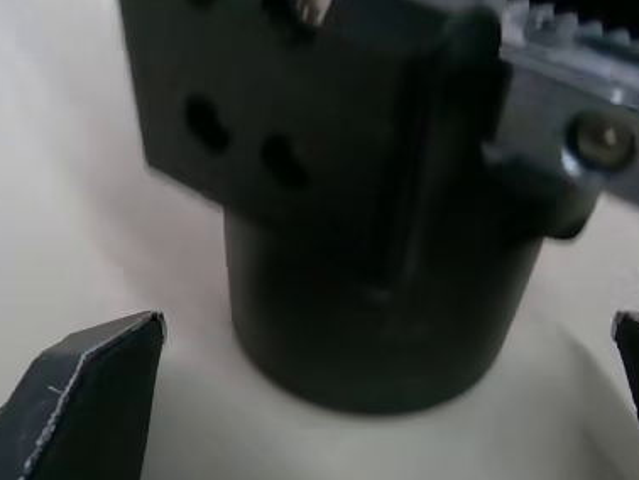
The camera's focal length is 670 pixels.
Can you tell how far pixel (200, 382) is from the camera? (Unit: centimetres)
Approximately 10.3 cm.
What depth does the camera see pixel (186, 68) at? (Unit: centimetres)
I'd say 6.4 cm.
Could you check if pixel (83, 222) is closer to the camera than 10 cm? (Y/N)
N
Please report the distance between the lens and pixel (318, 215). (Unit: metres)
That's 0.066 m.
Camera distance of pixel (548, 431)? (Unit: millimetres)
That's 98 mm.
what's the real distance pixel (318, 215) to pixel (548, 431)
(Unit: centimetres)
Straight line: 5.7 cm.
